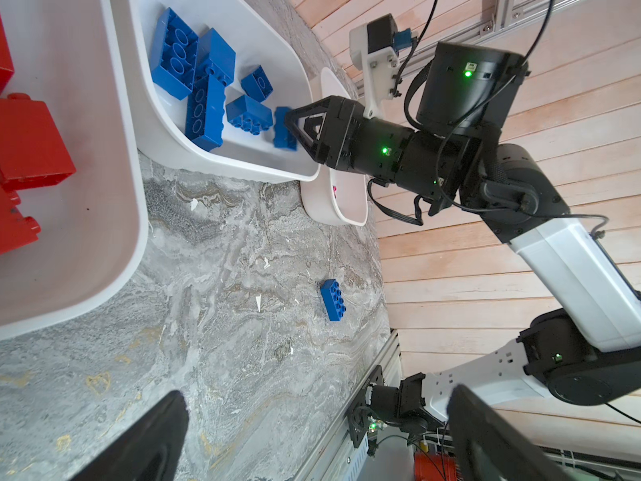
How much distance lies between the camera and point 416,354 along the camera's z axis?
2.793 ft

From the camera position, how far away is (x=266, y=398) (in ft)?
1.053

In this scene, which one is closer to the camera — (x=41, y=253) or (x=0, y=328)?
(x=0, y=328)

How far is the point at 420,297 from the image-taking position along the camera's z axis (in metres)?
0.838

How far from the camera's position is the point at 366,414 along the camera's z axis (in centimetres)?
53.9

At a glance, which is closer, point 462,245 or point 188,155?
point 188,155

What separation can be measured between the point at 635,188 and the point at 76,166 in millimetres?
981

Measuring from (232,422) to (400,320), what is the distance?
69.1 cm

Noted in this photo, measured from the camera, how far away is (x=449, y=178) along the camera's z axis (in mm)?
264

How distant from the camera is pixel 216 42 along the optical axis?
0.280 meters

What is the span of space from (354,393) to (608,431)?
65.9 cm

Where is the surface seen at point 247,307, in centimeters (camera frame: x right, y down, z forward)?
(-8.6, 7.5, 31.5)

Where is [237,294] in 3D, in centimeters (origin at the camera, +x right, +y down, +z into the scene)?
(-9.5, 5.7, 30.4)

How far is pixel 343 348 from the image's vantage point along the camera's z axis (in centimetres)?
52.0

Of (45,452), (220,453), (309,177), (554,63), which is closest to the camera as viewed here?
(45,452)

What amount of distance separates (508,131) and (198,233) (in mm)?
807

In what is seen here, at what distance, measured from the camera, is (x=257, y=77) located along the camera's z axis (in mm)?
355
